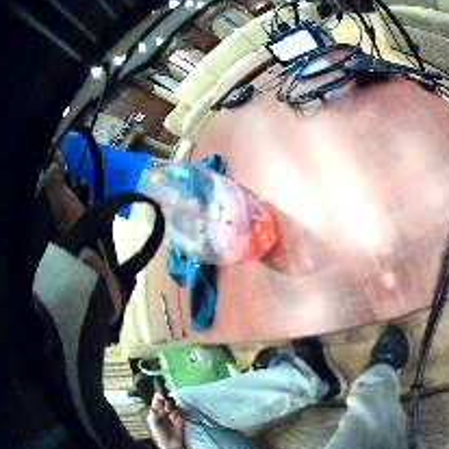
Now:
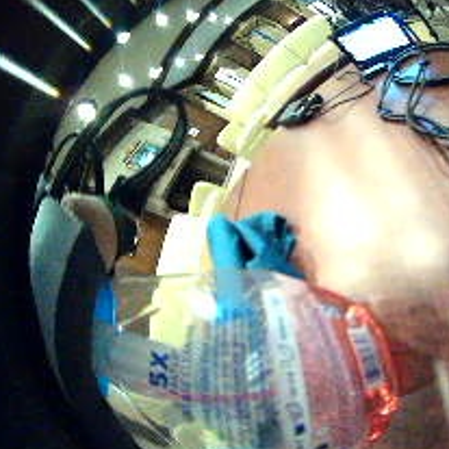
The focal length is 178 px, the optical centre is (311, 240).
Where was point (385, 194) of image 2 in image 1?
[270, 133]
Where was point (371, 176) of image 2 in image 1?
[266, 128]
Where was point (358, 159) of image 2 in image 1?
[263, 121]
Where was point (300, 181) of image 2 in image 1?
[231, 138]
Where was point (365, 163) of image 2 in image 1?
[265, 123]
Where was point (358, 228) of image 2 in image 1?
[256, 150]
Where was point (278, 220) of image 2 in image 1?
[216, 158]
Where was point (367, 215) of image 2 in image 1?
[260, 144]
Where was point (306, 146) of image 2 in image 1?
[238, 119]
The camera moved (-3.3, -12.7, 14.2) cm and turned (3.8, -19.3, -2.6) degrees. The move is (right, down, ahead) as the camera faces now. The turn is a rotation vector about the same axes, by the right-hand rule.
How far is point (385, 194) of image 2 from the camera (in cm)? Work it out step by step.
Same point in image 1: (270, 133)
Lens distortion: too large to triangulate
Depth ≈ 14.3 cm
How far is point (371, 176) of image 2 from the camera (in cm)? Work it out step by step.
Same point in image 1: (266, 128)
Lens distortion: too large to triangulate
Depth ≈ 15.8 cm
